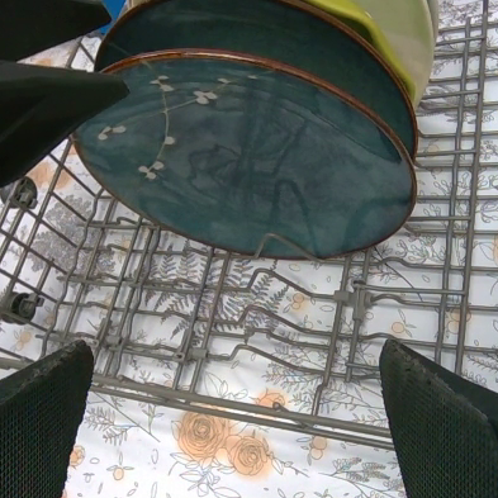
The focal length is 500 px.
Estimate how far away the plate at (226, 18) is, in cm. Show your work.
Real span ~ 15.6 cm
Edges: (124, 15), (405, 90)
Span in the image = sqrt((405 - 124)**2 + (90 - 15)**2) = 291 px
Distance from the camera = focal length * real span / span in the image = 500 * 15.6 / 291 = 26.8 cm
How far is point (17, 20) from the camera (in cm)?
23.5
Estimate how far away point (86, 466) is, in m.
0.398
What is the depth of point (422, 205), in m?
0.380
